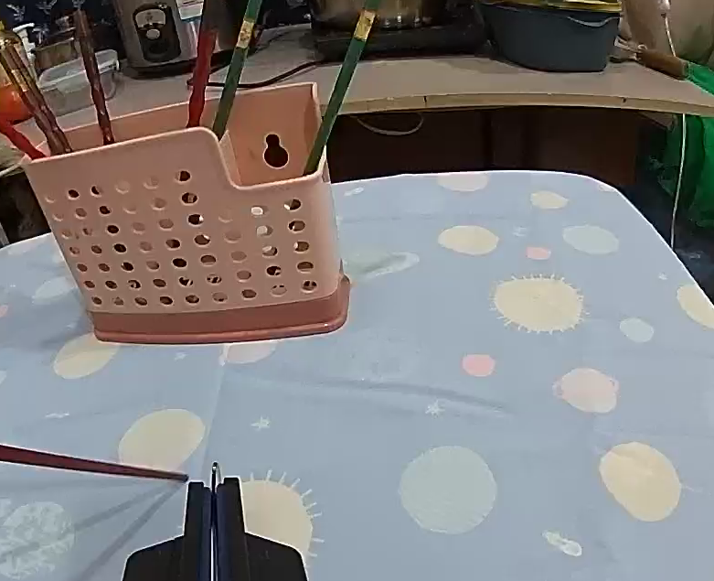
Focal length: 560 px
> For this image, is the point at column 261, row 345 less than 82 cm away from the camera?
Yep.
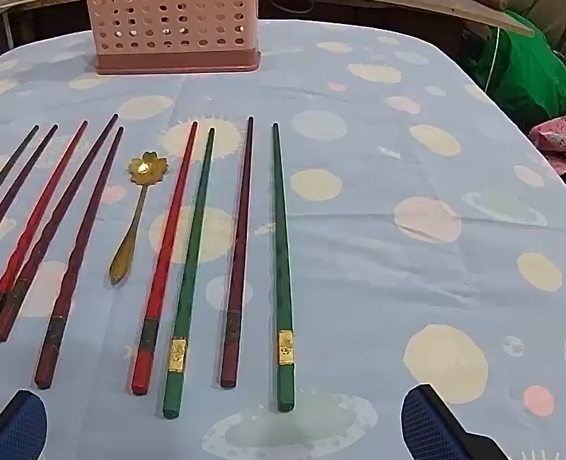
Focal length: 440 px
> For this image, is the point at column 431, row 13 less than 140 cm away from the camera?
Yep.
